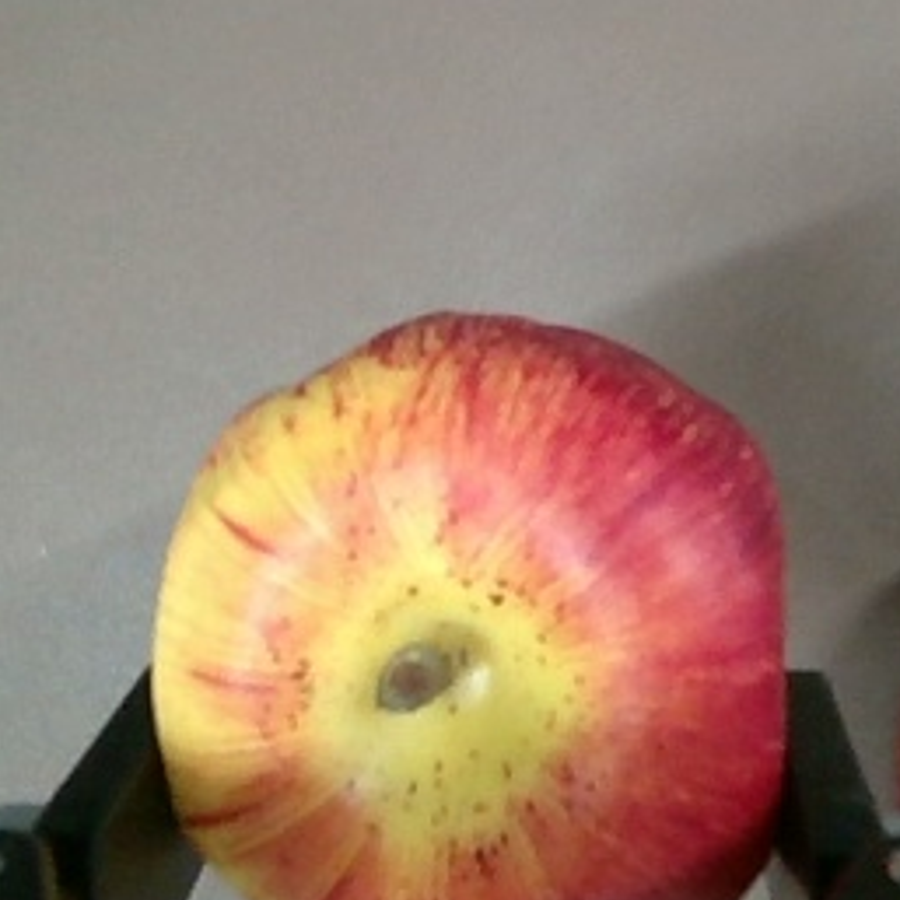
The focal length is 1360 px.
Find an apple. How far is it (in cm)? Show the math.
Location: (467, 632)
Edges: (155, 660), (782, 660)
Span in the image = 782 - 155 = 627 px
Physical span ~ 6.0 cm
Depth = focal length * physical span / span in the image = 1360 * 6.0 / 627 = 13.0 cm
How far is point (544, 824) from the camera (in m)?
0.123
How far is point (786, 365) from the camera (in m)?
0.274
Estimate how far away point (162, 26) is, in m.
0.300
